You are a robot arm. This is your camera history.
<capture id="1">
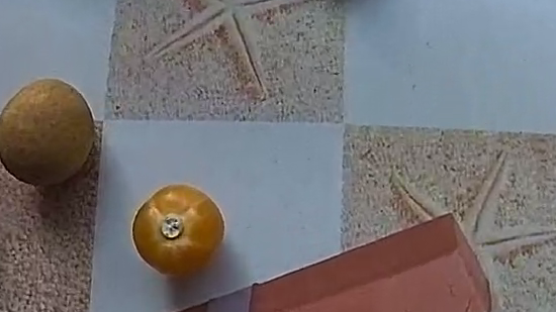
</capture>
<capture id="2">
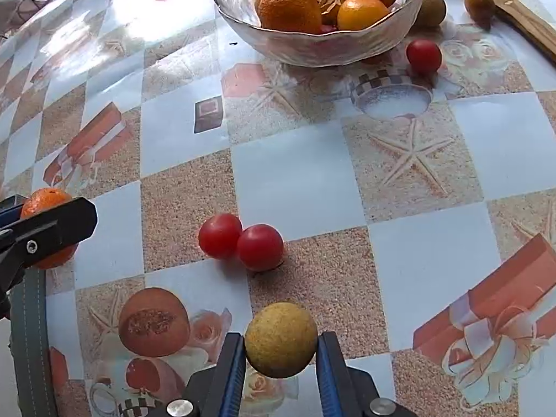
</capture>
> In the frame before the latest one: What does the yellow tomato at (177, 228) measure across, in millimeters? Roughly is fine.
roughly 21 mm
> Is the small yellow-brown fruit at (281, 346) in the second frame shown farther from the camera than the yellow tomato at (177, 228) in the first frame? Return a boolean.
false
